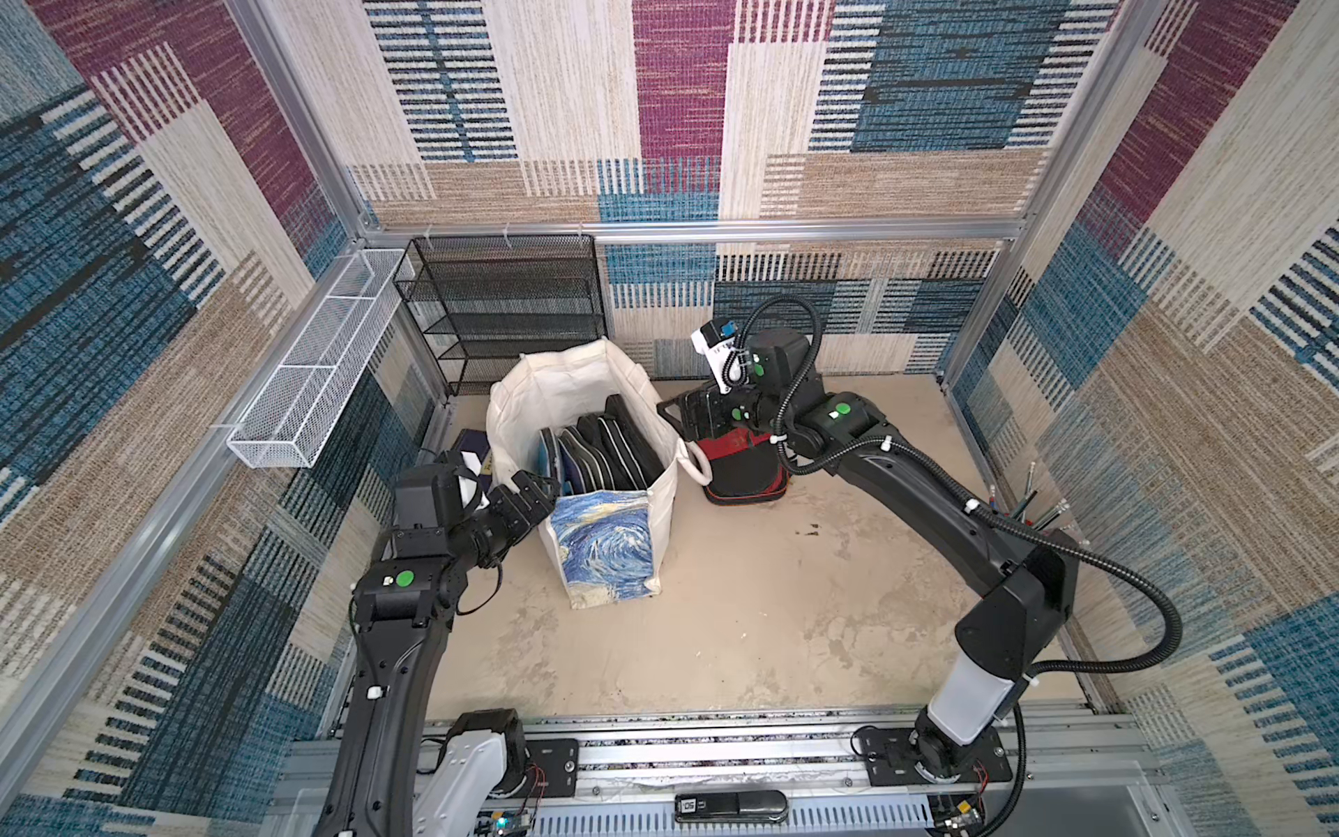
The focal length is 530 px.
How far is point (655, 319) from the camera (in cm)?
114.1
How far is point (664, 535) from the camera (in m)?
0.824
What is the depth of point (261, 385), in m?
0.694
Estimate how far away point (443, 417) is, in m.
1.220
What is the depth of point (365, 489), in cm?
96.9
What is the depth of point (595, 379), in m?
0.945
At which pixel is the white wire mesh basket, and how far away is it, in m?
(296, 412), 0.725 m
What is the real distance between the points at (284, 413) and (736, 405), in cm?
61.4
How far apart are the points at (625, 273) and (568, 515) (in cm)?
54.4
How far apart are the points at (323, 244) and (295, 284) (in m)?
0.109
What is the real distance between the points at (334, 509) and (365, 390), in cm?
22.8
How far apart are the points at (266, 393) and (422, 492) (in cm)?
35.3
